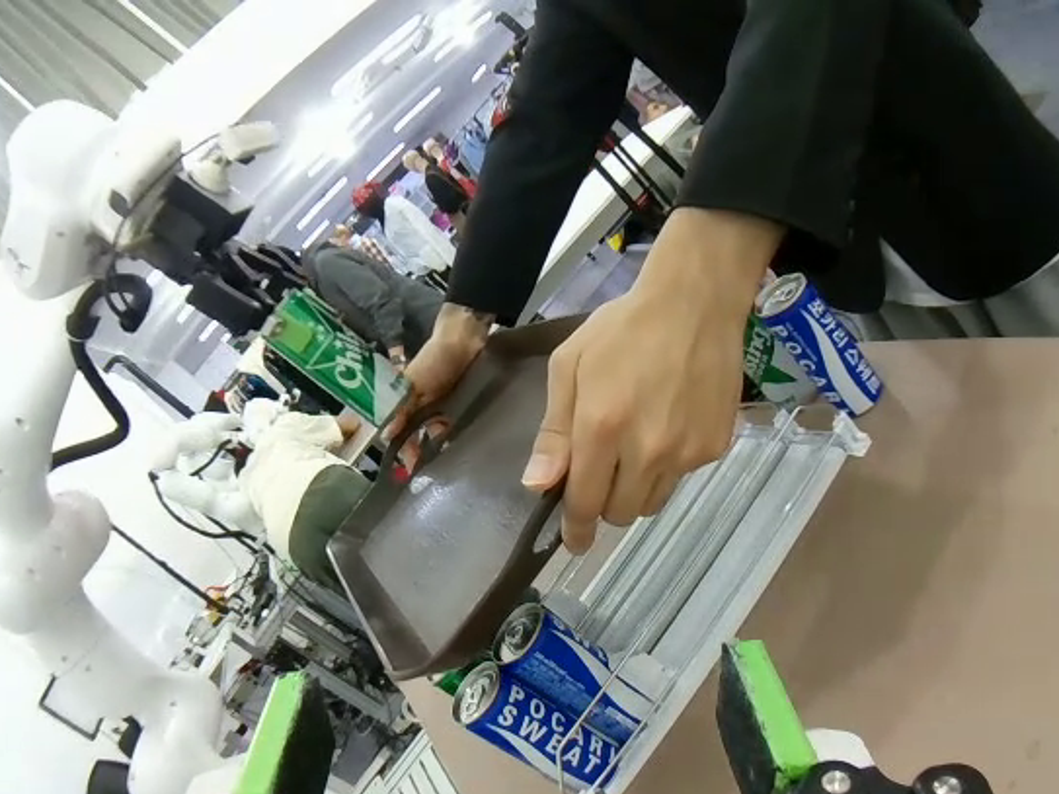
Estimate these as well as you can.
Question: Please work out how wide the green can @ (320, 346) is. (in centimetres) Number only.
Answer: 5.1

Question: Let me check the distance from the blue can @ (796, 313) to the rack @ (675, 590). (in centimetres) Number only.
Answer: 26.1

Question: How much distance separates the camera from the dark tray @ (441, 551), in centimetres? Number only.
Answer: 56.2

